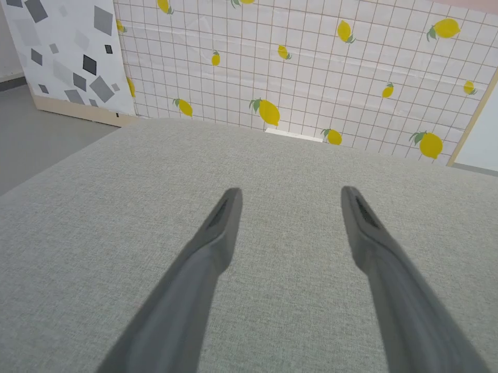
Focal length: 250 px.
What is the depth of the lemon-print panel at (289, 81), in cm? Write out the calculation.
Real size ~ 123.8 cm
Opposite edges: (132, 81), (495, 81)
Size in pixels = 495 - 132 = 363 px
Distance from the camera = focal length * real size / size in pixels = 250 * 123.8 / 363 = 85.3 cm
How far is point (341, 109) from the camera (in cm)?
87.1
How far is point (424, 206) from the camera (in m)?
0.296
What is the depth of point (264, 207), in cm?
26.3
